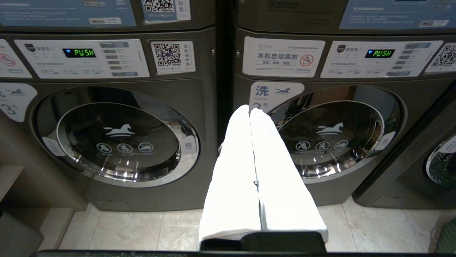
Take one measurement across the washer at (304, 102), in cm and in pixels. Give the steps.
True size: about 63.5 cm
Edge pixels: (233, 102), (433, 102)
Size in the image = 433 - 233 = 200 px
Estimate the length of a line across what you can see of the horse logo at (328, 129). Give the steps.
True size: about 8.0 cm
Edge pixels: (316, 132), (339, 128)
Size in the image = sqrt((339 - 316)^2 + (132 - 128)^2) = 23 px
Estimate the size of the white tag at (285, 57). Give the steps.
True size: about 19.0 cm
Edge pixels: (243, 55), (319, 59)
Size in the image = sqrt((319 - 243)^2 + (59 - 55)^2) = 76 px
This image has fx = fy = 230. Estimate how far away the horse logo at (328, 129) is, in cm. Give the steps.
Distance from the camera = focal length * true size / size in the image = 230 * 8.0 / 23 = 80.0 cm
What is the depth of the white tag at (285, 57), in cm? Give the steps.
Distance from the camera = focal length * true size / size in the image = 230 * 19.0 / 76 = 57.5 cm
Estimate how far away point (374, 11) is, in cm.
49.3
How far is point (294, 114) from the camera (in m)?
0.738
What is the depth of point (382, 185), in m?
1.115
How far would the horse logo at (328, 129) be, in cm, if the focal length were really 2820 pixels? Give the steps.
Distance from the camera = focal length * true size / size in the image = 2820 * 8.0 / 23 = 980.9 cm
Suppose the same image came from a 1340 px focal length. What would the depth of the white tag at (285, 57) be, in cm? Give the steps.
Distance from the camera = focal length * true size / size in the image = 1340 * 19.0 / 76 = 335.0 cm
